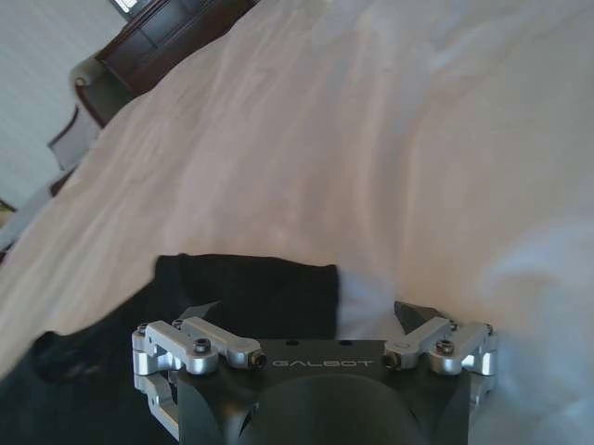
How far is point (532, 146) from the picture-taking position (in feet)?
0.615

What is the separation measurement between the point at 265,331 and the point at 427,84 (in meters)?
0.230

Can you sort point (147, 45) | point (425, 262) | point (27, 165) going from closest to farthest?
1. point (425, 262)
2. point (147, 45)
3. point (27, 165)

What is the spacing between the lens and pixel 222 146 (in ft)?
1.501

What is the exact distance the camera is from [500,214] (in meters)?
0.176

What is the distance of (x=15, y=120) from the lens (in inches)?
128.05

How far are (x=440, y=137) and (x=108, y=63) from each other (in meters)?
2.997

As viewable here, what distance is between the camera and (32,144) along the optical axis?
11.150ft

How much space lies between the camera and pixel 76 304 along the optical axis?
0.407m

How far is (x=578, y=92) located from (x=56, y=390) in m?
0.409

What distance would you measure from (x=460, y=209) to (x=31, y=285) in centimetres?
63.6

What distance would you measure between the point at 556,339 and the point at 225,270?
0.202 m

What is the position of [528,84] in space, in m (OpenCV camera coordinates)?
(0.144, -0.087, 0.220)

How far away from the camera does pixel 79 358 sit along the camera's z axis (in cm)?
30.0

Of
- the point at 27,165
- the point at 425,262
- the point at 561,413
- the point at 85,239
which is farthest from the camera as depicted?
the point at 27,165

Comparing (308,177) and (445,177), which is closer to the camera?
(445,177)

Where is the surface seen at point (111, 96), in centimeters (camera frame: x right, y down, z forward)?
(-139.1, -99.7, 278.0)

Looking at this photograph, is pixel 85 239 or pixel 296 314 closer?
pixel 296 314

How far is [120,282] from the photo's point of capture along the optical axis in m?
0.380

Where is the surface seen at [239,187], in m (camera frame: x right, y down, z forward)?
(-0.052, -0.038, 0.361)

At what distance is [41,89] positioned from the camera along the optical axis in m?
3.120

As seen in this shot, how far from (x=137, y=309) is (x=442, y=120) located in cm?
27.6

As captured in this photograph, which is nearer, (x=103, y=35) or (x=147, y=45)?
(x=147, y=45)
